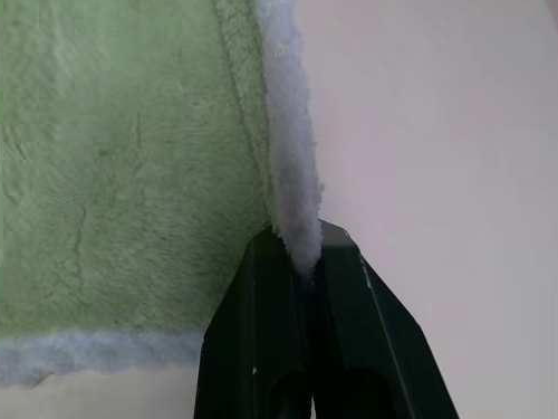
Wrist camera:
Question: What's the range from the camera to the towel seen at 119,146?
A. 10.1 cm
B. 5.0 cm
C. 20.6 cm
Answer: A.

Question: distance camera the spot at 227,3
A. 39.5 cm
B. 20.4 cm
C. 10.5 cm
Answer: C.

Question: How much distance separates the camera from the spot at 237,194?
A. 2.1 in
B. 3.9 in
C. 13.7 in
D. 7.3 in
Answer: B.

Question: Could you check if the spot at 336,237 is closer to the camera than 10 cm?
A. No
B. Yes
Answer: B.

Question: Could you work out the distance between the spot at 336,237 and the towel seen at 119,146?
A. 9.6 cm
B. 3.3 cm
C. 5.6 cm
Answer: C.

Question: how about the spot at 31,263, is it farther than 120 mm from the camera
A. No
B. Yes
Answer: A.

